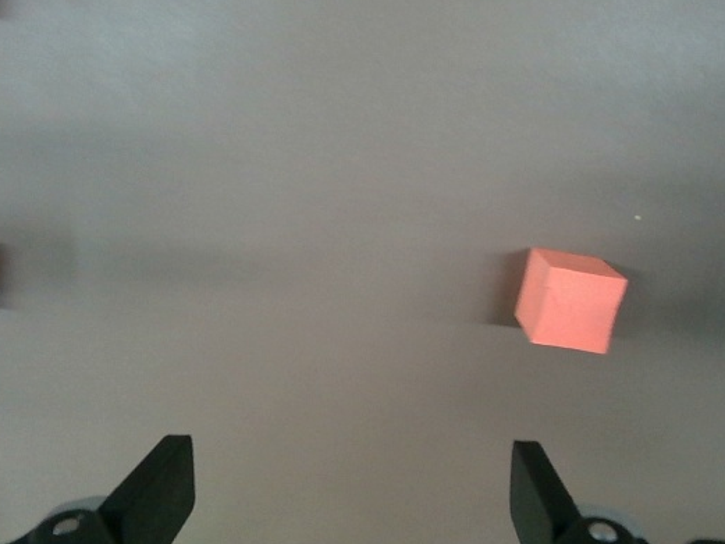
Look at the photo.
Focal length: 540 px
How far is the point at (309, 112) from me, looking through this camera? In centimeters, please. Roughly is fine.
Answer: The depth is 43 cm.
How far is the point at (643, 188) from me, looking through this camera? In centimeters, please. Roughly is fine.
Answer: The depth is 42 cm.
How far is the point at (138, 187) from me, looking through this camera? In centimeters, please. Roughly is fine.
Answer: The depth is 45 cm.
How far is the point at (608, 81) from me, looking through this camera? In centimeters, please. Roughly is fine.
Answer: The depth is 40 cm.
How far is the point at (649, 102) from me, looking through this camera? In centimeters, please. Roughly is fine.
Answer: The depth is 40 cm.
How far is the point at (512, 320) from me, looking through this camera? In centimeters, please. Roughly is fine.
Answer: The depth is 46 cm.
